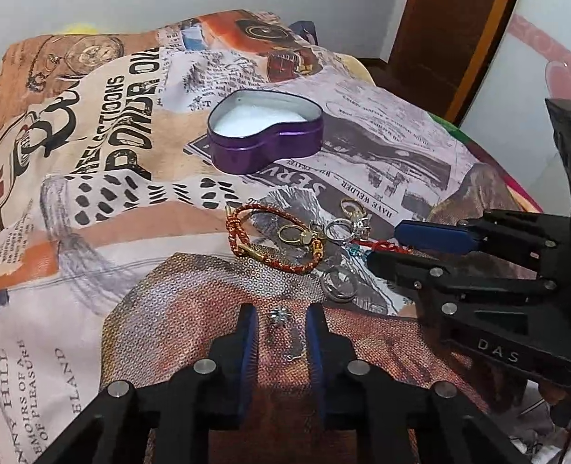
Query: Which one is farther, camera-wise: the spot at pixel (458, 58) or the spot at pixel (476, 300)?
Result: the spot at pixel (458, 58)
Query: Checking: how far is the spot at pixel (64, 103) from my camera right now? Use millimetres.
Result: 232 mm
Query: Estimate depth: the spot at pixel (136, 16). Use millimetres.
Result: 910 mm
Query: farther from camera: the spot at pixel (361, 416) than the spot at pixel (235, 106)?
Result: no
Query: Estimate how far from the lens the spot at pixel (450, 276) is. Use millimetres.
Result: 121 mm
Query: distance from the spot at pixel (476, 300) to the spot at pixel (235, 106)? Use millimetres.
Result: 251 mm
